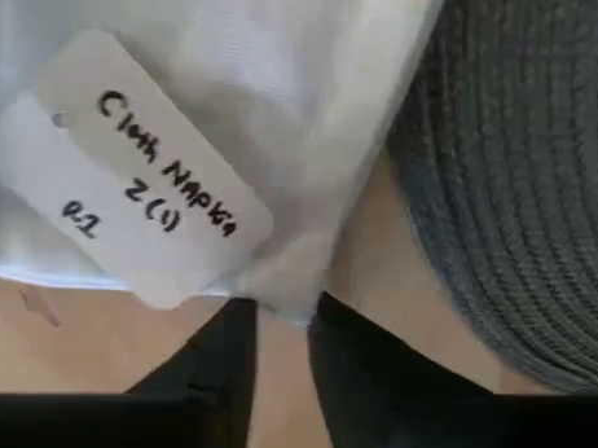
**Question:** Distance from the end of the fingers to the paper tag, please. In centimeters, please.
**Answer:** about 5.2 centimetres

